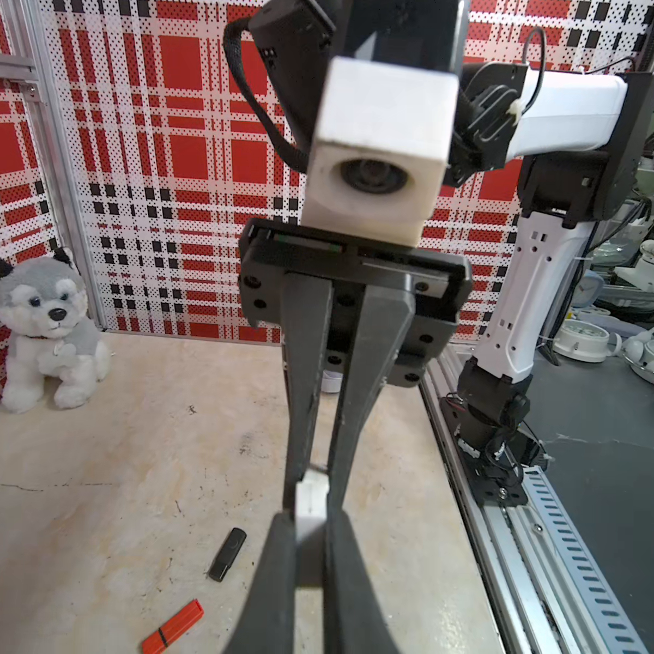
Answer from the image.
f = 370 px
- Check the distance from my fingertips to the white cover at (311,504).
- 7 millimeters
